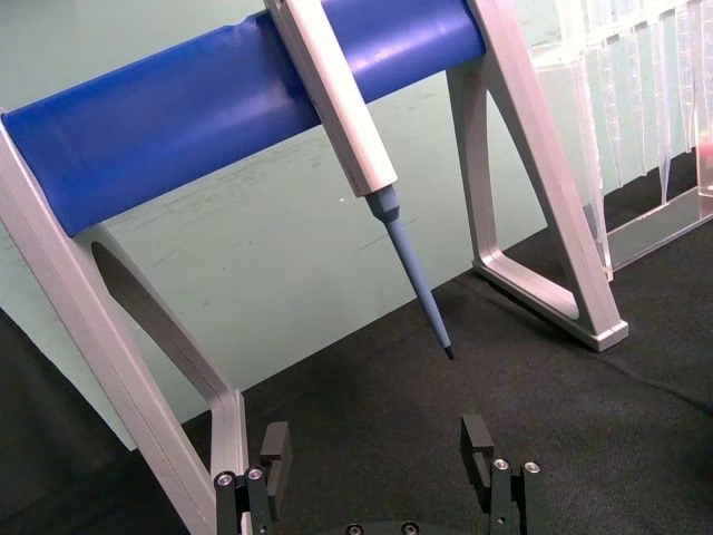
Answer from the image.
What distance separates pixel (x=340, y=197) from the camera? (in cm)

69.1 centimeters

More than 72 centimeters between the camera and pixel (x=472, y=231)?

no

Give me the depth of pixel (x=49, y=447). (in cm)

55.8 centimeters

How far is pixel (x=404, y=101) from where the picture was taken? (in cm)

68.5 centimeters

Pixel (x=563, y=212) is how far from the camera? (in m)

0.275 meters

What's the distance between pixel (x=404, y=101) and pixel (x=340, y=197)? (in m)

0.180 meters

